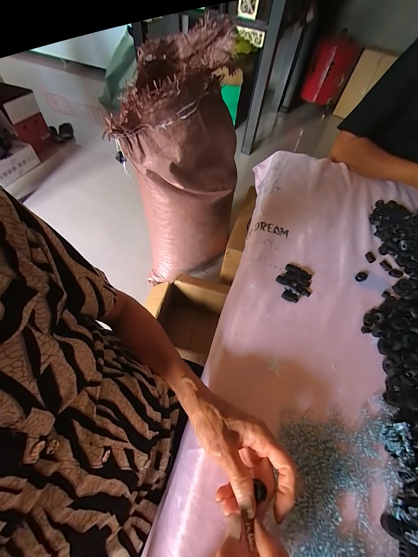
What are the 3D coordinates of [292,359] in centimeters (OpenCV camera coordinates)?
(12.9, 12.5, 33.6)

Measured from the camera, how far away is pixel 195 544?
227mm

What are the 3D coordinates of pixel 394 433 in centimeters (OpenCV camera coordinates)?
(24.3, 20.3, 28.5)

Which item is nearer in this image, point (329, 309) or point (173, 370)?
point (173, 370)

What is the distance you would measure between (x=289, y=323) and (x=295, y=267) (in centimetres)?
12.2

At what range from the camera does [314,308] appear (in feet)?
1.270

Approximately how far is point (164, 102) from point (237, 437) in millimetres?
515

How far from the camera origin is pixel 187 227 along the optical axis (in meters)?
0.731

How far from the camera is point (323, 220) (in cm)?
54.3

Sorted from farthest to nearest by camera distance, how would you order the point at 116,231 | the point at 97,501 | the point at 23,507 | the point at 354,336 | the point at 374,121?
the point at 116,231
the point at 374,121
the point at 354,336
the point at 97,501
the point at 23,507

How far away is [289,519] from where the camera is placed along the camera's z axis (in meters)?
0.240

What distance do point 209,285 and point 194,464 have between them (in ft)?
1.972

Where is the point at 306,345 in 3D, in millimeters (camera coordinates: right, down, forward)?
(158, 107, 350)

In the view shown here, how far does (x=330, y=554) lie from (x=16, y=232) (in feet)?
1.453

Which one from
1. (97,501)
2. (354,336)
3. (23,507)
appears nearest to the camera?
(23,507)

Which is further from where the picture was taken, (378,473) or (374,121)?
(374,121)

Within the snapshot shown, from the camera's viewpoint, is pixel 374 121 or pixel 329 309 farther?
pixel 374 121

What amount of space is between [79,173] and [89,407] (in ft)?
4.904

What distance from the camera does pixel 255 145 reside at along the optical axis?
82.32 inches

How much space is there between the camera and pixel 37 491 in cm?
22.0

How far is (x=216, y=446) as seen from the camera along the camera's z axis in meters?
0.220

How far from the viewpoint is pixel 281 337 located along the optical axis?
0.351m

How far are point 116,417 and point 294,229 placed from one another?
488 mm
